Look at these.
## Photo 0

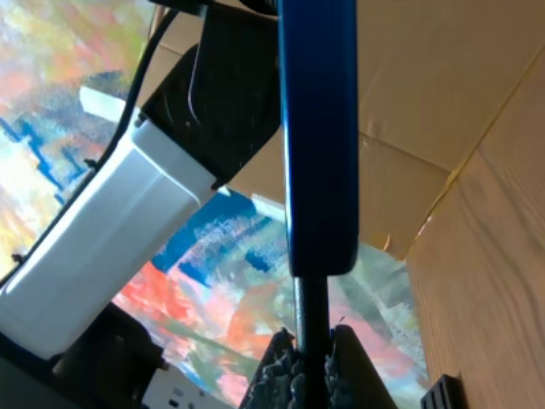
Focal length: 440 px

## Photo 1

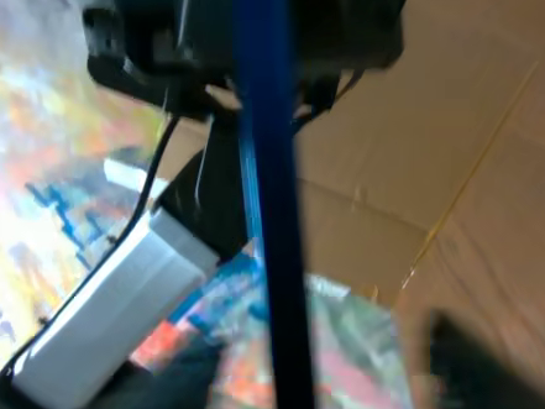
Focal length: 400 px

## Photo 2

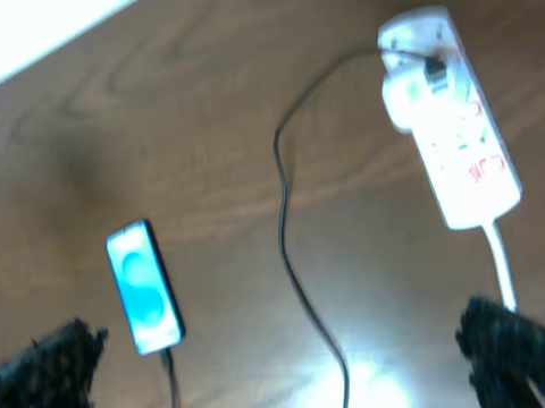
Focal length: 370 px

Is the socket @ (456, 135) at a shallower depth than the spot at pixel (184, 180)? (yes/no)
yes
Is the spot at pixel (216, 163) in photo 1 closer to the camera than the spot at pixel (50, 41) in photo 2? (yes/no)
yes
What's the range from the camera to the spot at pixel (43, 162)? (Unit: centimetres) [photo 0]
93.7
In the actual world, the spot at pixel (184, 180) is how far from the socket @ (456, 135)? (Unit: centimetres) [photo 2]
31.0
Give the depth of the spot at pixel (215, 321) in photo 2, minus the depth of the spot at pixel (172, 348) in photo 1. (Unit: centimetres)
-59.2
